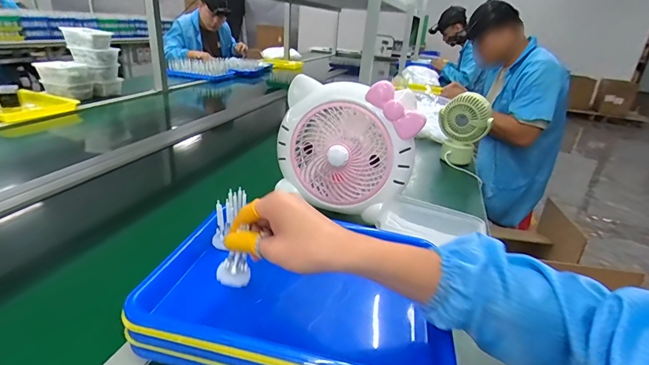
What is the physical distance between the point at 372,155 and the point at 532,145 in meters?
0.757

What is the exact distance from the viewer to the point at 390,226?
633 millimetres

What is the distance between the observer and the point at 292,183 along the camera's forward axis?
0.682 meters

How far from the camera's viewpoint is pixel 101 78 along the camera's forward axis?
127.0 cm

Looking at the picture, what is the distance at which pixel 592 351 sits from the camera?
295 mm

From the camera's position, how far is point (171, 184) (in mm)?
1674

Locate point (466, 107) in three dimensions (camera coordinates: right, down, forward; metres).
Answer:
(0.327, -0.173, 0.842)

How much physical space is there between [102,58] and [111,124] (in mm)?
242

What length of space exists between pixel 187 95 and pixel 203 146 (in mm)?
316

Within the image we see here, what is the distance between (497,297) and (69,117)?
1.323 metres

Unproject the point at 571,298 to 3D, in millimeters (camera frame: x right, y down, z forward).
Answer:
(216, 101, 320)

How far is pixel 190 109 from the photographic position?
76.05 inches

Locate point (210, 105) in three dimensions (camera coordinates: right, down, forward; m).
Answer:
(-0.636, -0.432, 2.048)

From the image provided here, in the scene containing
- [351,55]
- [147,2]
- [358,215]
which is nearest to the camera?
[358,215]

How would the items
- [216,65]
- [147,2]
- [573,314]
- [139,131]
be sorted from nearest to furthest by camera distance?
[573,314], [147,2], [139,131], [216,65]

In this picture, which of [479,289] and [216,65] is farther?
[216,65]

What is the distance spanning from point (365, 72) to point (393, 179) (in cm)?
62.5

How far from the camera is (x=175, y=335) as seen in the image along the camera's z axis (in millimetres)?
341

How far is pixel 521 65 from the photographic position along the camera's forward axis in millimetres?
951

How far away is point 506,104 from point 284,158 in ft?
2.441

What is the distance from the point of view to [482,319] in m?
0.334

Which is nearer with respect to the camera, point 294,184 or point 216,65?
point 294,184

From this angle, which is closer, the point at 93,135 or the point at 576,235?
the point at 576,235
